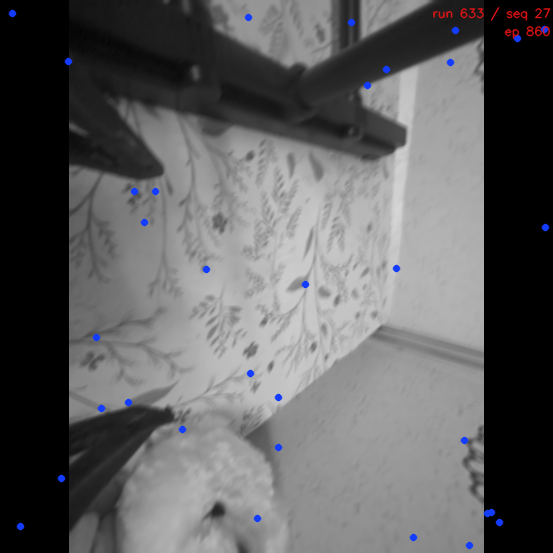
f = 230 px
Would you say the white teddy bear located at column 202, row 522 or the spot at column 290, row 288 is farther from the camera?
the spot at column 290, row 288
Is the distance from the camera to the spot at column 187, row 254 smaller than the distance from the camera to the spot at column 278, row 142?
yes
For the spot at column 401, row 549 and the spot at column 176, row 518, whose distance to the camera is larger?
the spot at column 401, row 549
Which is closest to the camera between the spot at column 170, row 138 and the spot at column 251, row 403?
the spot at column 170, row 138
